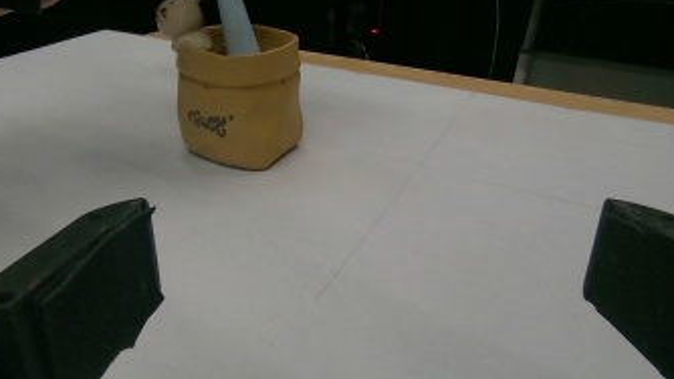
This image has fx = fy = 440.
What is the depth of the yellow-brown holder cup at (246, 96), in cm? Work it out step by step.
True size ≈ 7.6 cm
Endpoints: (177, 99), (296, 95)
Size in pixels = √((296 - 177)² + (99 - 95)²) = 119 px
Distance from the camera = focal length · true size / size in pixels = 440 · 7.6 / 119 = 28.1 cm
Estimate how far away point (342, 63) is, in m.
0.519
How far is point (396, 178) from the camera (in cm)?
28.0
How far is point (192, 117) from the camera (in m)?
0.281
